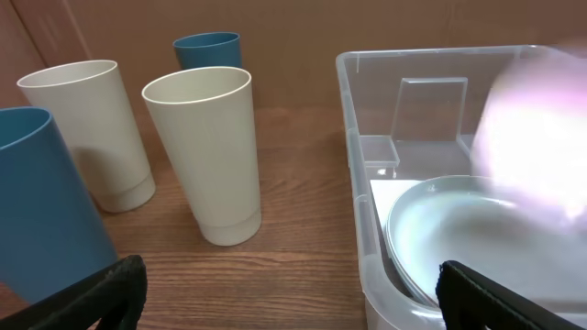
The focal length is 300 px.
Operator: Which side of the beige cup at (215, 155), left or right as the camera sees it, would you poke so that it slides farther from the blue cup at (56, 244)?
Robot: Left
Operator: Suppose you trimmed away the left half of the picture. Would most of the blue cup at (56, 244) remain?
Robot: No
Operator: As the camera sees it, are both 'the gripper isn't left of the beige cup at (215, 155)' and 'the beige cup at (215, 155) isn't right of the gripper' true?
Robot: Yes
